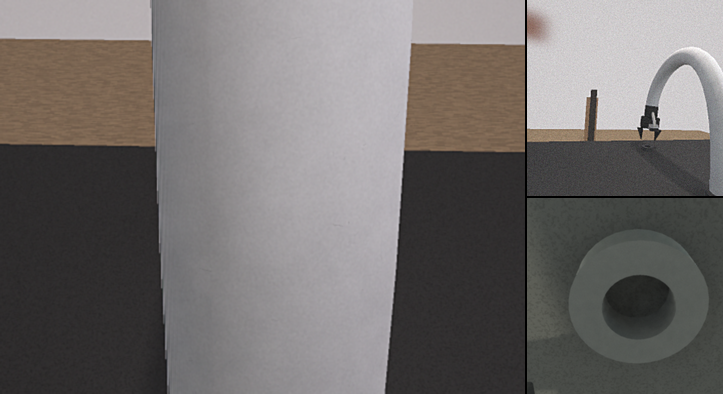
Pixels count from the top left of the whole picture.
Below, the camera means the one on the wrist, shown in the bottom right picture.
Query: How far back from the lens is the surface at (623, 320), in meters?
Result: 0.131 m
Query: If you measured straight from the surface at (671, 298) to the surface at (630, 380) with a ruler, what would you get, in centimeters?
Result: 6.3 cm
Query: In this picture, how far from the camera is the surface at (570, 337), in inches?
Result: 5.6 in
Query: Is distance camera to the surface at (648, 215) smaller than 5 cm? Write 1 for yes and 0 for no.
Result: 0
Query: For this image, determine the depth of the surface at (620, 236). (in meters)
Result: 0.108 m
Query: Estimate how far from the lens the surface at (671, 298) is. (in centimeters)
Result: 12.2 cm
